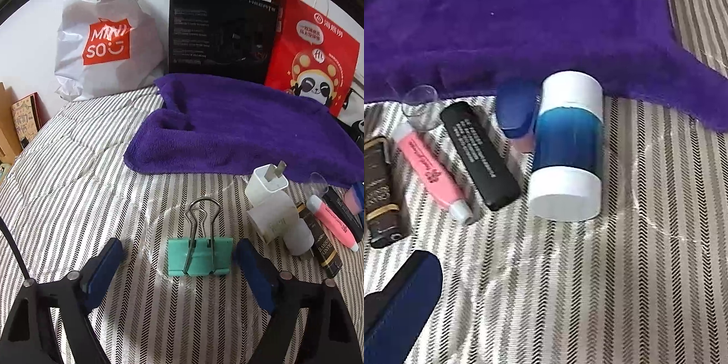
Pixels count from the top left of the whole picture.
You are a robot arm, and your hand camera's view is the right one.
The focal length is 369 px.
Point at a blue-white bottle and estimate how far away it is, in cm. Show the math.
Pixel: (569, 144)
Edge pixels: (565, 222), (569, 71)
Size in the image = √((569 − 565)² + (222 − 71)²) = 151 px
Real size ≈ 8.0 cm
Depth = focal length × real size / size in the image = 369 × 8.0 / 151 = 19.5 cm
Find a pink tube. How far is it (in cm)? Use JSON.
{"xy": [434, 171], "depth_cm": 19.7}
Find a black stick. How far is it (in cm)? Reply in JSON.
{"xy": [482, 156], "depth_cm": 20.1}
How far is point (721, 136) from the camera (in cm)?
21.2
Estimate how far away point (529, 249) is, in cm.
18.1
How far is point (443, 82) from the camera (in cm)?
22.6
